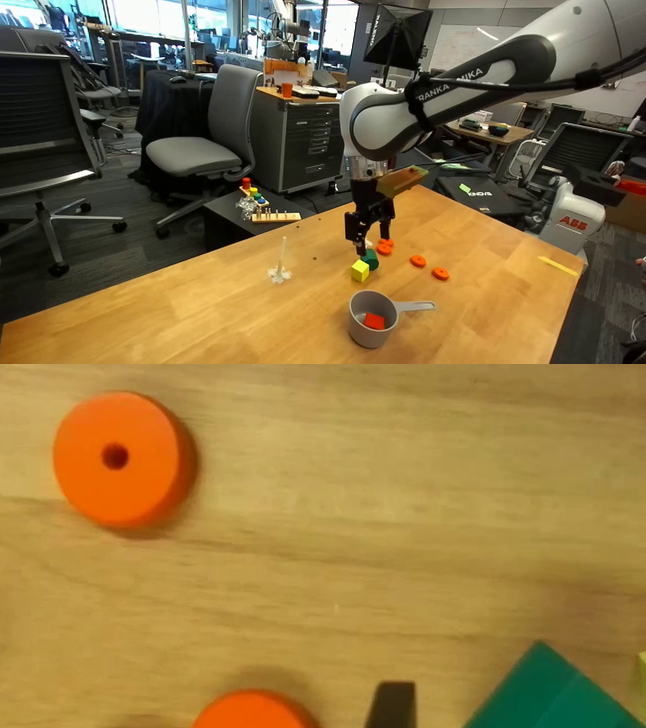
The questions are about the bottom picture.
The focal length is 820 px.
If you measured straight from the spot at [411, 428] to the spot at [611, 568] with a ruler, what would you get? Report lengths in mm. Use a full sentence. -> The estimated distance from the spot at [611, 568] to the spot at [411, 428] is 69mm.
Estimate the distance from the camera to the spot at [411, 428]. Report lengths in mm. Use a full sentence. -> The estimated depth of the spot at [411, 428] from the camera is 235mm.
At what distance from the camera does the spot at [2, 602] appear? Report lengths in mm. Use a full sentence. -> Looking through the camera, the spot at [2, 602] is about 256mm away.
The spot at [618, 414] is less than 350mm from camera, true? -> yes
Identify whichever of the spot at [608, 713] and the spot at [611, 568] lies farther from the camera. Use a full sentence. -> As for the spot at [608, 713] and the spot at [611, 568], the farther away is the spot at [611, 568].
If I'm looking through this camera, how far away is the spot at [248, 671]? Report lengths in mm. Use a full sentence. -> The spot at [248, 671] is at a depth of 239mm.
